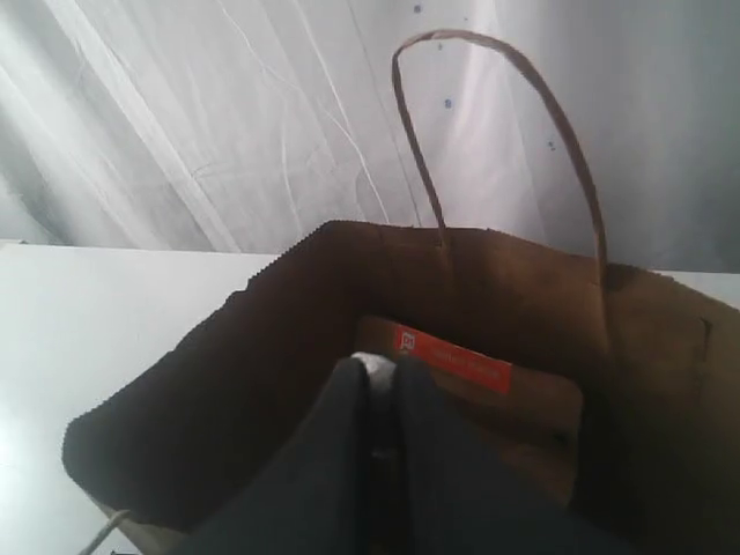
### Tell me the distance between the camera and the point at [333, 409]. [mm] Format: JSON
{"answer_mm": 93}

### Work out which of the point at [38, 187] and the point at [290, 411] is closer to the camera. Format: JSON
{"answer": "point at [290, 411]"}

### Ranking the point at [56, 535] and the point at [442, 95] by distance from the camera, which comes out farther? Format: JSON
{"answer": "point at [442, 95]"}

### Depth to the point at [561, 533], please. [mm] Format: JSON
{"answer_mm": 64}

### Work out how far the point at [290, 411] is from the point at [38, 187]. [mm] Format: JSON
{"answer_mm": 912}

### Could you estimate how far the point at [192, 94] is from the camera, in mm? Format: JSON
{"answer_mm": 710}

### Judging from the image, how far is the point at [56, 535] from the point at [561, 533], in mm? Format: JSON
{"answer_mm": 550}

